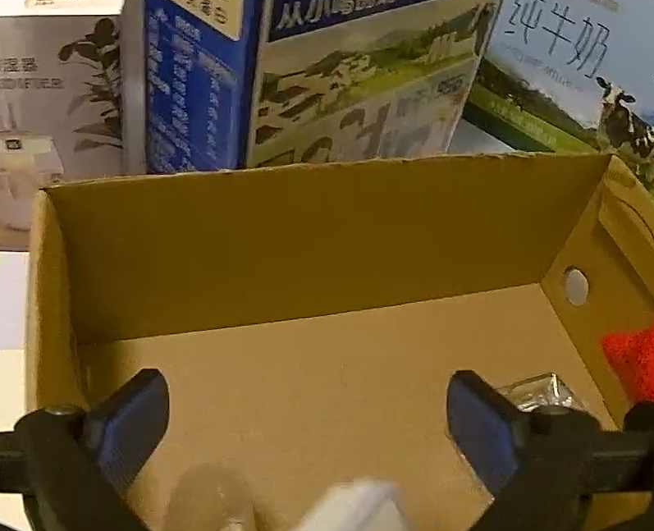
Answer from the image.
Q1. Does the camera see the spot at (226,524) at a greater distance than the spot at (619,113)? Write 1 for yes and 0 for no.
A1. 0

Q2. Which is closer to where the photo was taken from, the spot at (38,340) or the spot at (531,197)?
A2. spot at (38,340)

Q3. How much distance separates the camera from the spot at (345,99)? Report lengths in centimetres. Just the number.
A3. 32.5

